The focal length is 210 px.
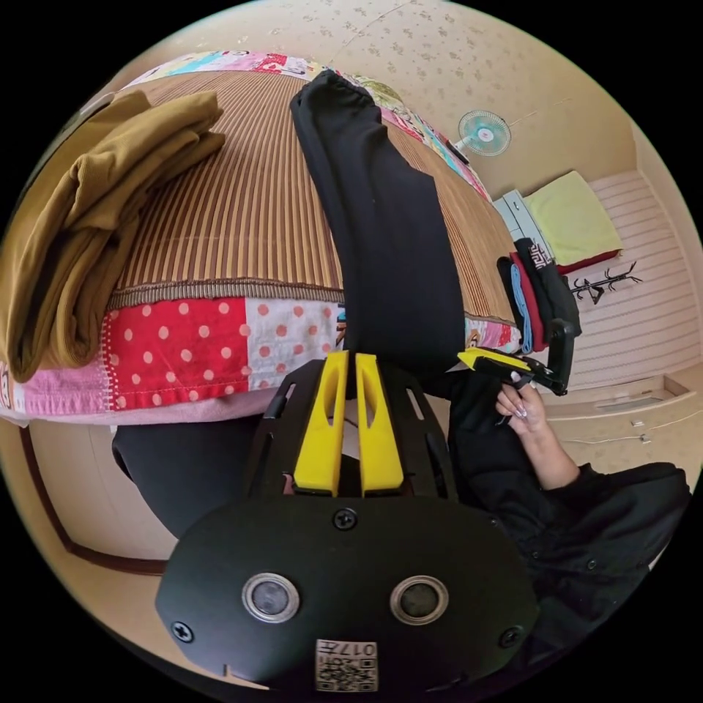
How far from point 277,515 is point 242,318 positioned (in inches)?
6.12

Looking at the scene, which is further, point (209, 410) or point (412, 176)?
point (412, 176)

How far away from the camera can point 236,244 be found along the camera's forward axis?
15.4 cm

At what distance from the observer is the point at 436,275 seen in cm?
30.2

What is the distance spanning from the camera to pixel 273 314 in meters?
0.174

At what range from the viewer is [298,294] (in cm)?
18.4

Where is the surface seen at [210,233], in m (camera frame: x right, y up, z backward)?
(-0.133, 0.115, -0.140)

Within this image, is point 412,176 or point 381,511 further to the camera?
point 412,176

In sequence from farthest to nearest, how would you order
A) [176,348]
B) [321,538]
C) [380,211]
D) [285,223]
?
[380,211], [285,223], [176,348], [321,538]

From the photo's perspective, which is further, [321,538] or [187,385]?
[187,385]

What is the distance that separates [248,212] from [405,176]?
0.313 m

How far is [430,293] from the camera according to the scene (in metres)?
0.292

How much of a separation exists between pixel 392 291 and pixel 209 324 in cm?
20.8

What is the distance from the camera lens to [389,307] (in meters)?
0.251

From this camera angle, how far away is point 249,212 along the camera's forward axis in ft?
0.538

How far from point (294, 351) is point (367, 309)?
0.319 ft

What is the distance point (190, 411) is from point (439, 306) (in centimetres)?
34.1

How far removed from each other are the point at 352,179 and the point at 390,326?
0.231 meters

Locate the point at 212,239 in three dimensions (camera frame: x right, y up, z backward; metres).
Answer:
(-0.129, 0.108, -0.141)

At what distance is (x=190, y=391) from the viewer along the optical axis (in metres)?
0.141

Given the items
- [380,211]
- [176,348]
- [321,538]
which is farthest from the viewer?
[380,211]

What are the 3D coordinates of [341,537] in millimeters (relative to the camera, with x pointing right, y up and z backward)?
(-4, -47, -42)

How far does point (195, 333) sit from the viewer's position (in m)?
0.135
